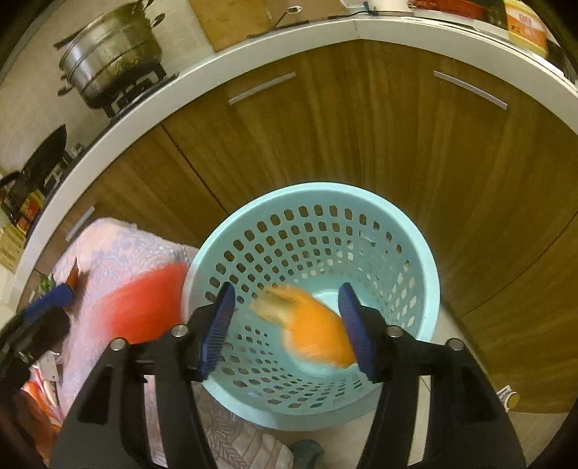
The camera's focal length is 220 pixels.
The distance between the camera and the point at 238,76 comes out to 321 mm.
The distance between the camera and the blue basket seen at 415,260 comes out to 186 mm.
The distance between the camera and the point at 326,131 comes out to 496 mm.
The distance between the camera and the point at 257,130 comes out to 426 mm.
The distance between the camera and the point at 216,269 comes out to 279 mm.
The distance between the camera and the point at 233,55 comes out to 282 mm.
